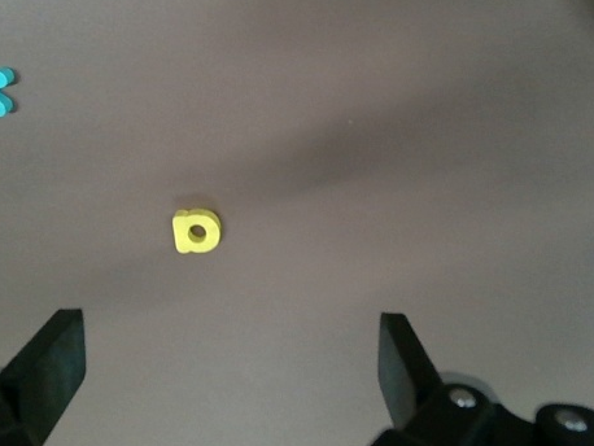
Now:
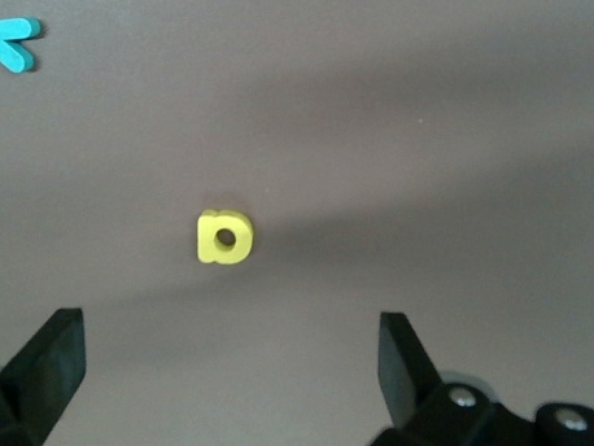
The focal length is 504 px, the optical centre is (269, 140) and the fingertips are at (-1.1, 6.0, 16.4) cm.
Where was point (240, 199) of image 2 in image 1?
[207, 198]
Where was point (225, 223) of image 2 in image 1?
[195, 221]
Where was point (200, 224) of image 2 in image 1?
[174, 223]
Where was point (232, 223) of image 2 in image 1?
[202, 220]
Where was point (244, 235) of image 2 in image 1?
[213, 228]
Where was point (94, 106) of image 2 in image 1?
[71, 136]
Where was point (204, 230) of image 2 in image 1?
[178, 227]
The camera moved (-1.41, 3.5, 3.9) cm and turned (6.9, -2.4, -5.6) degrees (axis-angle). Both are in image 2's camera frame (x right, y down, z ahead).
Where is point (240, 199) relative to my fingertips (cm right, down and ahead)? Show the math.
Match in image 1: (207, 198)
Lens distortion: small
Corrected for the turn = (207, 198) rotated by (-6.9, 2.4, 5.6) degrees = (219, 255)
Disparity in y = 255 - 199 = 56 px
Pixels from centre = 255 - 140 = 115 px
Depth = (focal length * move down - pixels from centre * move ahead) / disparity = (504 * 3.5 - 115 * 3.9) / 56 = (1764 - 448.5) / 56 = 1315.5 / 56 = 23.5 cm
Right of the camera = (x - centre x) * depth / focal length = (240 - 269) * 23.5 / 504 = -1.4 cm
Down from the camera = (y - centre y) * depth / focal length = (199 - 140) * 23.5 / 504 = 2.8 cm
From the fingertips = (right, down, depth) - fingertips = (-1.4, 2.8, 23.5) - (-1.1, 6.0, 16.4) = (-0.3, -3.2, 7.1) cm
Between the fingers? no
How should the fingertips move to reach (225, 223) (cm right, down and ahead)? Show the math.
Match in image 1: (195, 221)
Lens distortion: small
Corrected for the turn = (195, 221) rotated by (-6.9, 2.4, 5.6) degrees = (204, 277)
Disparity in y = 277 - 223 = 54 px
Pixels from centre = 277 - 140 = 137 px
Depth = (focal length * move down - pixels from centre * move ahead) / disparity = (504 * 3.5 - 137 * 3.9) / 54 = (1764 - 534.3) / 54 = 1229.7 / 54 = 22.8 cm
Right of the camera = (x - centre x) * depth / focal length = (225 - 269) * 22.8 / 504 = -2.0 cm
Down from the camera = (y - centre y) * depth / focal length = (223 - 140) * 22.8 / 504 = 3.8 cm
From the fingertips = (right, down, depth) - fingertips = (-2.0, 3.8, 22.8) - (-1.1, 6.0, 16.4) = (-0.9, -2.2, 6.4) cm
Between the fingers? no
